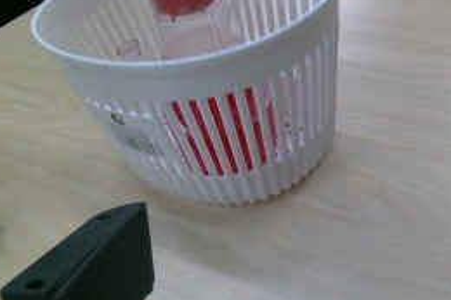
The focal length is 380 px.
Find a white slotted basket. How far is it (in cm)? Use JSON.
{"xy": [215, 120], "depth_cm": 16.9}
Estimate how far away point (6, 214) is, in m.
0.248
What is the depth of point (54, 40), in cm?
19.7
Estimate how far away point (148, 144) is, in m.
0.186
